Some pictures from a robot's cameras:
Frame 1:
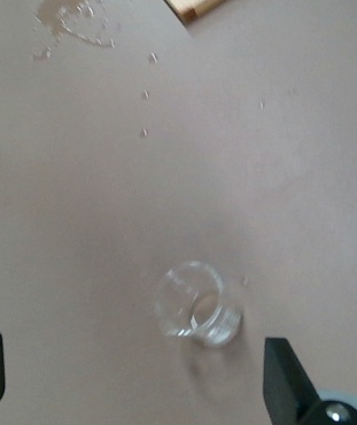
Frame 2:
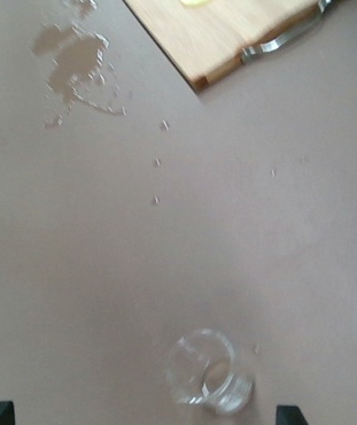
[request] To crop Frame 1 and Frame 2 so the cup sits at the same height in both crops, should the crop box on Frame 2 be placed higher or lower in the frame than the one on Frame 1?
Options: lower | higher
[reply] lower
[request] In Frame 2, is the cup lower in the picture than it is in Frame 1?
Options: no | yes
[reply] yes
